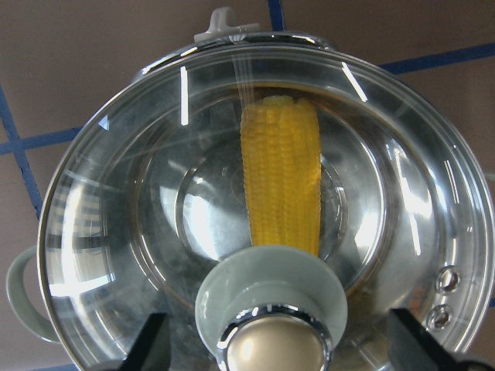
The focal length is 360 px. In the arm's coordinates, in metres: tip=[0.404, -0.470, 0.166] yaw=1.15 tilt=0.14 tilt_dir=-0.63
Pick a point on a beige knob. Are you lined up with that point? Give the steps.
Beige knob: at (279, 342)
Spot straight below the gripper: (276, 317)
Gap right in the image ≈ 0.000 m
Gap up in the image ≈ 0.004 m
Image right, in the arm's axes = (cos(yaw), sin(yaw)) = (cos(1.15), sin(1.15)) = (0.408, 0.913)
Image up, in the arm's axes = (-sin(yaw), cos(yaw)) = (-0.913, 0.408)
Move = gap right × image right + gap up × image up = 0.000 × (0.408, 0.913) + 0.004 × (-0.913, 0.408) = (-0.004, 0.002) m
New position = tip + move = (0.404, -0.470) + (-0.004, 0.002) = (0.400, -0.468) m
Distance to move = √((-0.004)² + 0.002²) = 0.004 m
Lined up (within 0.02 m)? 0.004 < 0.02, so yes
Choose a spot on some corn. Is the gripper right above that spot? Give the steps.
Corn: at (281, 147)
Spot straight below the gripper: (276, 317)
Gap right in the image ≈ 0.006 m
Gap up in the image ≈ 0.067 m
Image right, in the arm's axes = (cos(yaw), sin(yaw)) = (cos(1.15), sin(1.15)) = (0.408, 0.913)
Image up, in the arm's axes = (-sin(yaw), cos(yaw)) = (-0.913, 0.408)
Move = gap right × image right + gap up × image up = 0.006 × (0.408, 0.913) + 0.067 × (-0.913, 0.408) = (-0.059, 0.033) m
New position = tip + move = (0.404, -0.470) + (-0.059, 0.033) = (0.345, -0.437) m
Distance to move = √((-0.059)² + 0.033²) = 0.068 m
Lined up (within 0.02 m)? 0.068 ≥ 0.02, so no
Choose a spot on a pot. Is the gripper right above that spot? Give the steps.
Pot: at (145, 212)
Spot straight below the gripper: (276, 317)
Gap right in the image ≈ -0.089 m
Gap up in the image ≈ 0.019 m
Image right, in the arm's axes = (cos(yaw), sin(yaw)) = (cos(1.15), sin(1.15)) = (0.408, 0.913)
Image up, in the arm's axes = (-sin(yaw), cos(yaw)) = (-0.913, 0.408)
Move = gap right × image right + gap up × image up = -0.089 × (0.408, 0.913) + 0.019 × (-0.913, 0.408) = (-0.054, -0.074) m
New position = tip + move = (0.404, -0.470) + (-0.054, -0.074) = (0.350, -0.544) m
Distance to move = √((-0.054)² + (-0.074)²) = 0.092 m
Lined up (within 0.02 m)? 0.092 ≥ 0.02, so no
